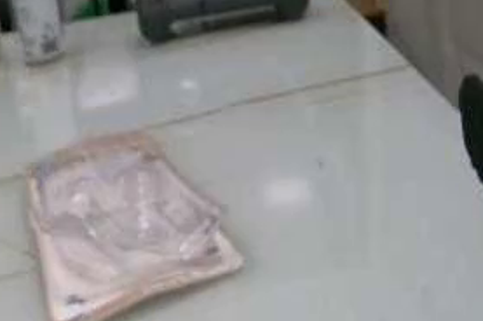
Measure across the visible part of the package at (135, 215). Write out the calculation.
Physical size ≈ 9.9 cm
Endpoints: (39, 255), (196, 191)
Apparent size = √((196 − 39)² + (255 − 191)²) = 170 px
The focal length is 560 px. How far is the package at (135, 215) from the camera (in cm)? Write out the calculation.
Depth = focal length × physical size ÷ apparent size = 560 × 9.9 ÷ 170 = 32.6 cm
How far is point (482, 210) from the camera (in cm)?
28.8
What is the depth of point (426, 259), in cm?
26.5
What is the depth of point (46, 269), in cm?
31.0
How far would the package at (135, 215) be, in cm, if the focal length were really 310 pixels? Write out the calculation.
Depth = focal length × physical size ÷ apparent size = 310 × 9.9 ÷ 170 = 18.1 cm
